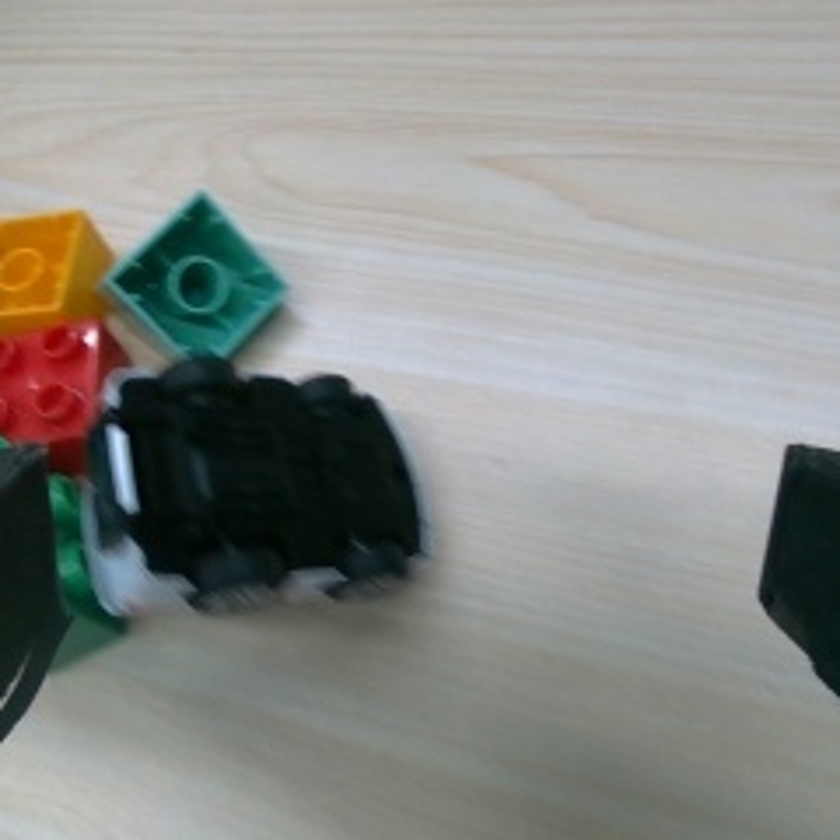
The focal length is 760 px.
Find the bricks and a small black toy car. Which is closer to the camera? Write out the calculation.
Bricks: at (22, 271), depth ~ 19.6 cm
Small black toy car: at (257, 481), depth ~ 12.9 cm
Comparison: 12.9 < 19.6
Answer: small black toy car
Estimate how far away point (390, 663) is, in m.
0.151
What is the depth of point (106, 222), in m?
0.224
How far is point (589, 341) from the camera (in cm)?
17.5
